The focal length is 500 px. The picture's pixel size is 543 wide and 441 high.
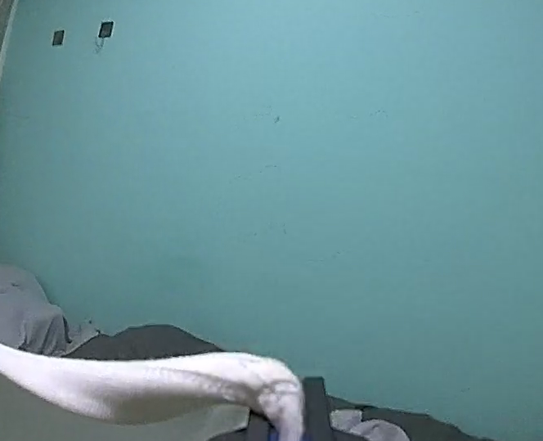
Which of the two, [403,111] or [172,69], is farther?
[172,69]

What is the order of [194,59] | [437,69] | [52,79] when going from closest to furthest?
[437,69], [194,59], [52,79]

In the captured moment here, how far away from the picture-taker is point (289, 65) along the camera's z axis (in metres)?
1.48

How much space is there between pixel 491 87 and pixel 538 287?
55.4 centimetres

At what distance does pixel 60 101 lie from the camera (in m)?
1.87

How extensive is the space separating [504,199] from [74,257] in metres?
1.52

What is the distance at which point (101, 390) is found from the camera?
4.51 inches

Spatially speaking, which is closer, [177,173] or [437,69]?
[437,69]

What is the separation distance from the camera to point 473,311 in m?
1.29

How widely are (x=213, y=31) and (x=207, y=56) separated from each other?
88mm

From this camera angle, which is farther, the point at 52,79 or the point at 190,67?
the point at 52,79

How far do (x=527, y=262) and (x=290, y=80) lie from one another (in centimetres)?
85.6

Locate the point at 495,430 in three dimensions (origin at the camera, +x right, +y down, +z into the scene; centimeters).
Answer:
(64.1, 59.4, 125.9)

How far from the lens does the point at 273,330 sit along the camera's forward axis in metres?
1.54

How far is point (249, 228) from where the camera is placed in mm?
1562

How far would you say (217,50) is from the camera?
5.184 ft

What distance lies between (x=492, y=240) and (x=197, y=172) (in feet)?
3.04

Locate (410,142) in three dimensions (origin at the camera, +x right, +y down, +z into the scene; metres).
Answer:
(0.380, -0.218, 1.353)

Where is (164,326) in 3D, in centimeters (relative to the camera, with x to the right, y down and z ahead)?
(-34.1, 33.5, 156.4)

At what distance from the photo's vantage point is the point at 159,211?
1.69 metres

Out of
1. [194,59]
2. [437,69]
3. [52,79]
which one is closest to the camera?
[437,69]

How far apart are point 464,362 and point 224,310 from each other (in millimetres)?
762

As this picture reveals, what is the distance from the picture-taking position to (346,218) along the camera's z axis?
4.725 ft
